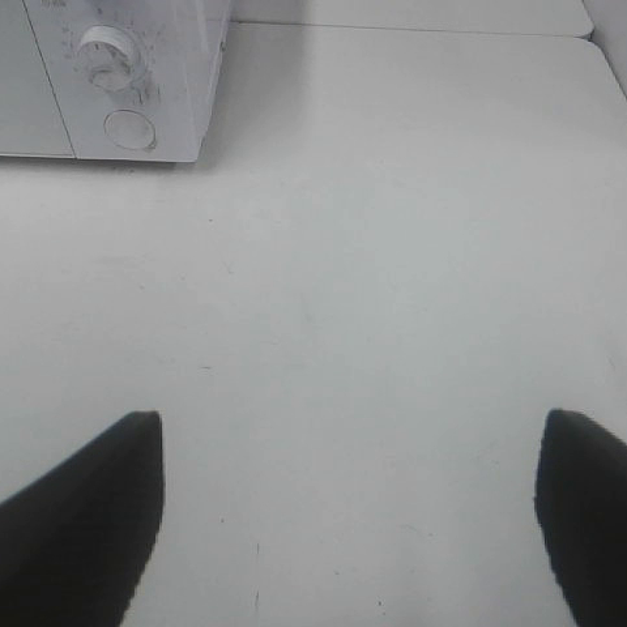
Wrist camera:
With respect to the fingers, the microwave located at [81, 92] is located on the left.
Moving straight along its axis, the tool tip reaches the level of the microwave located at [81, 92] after 37.9cm.
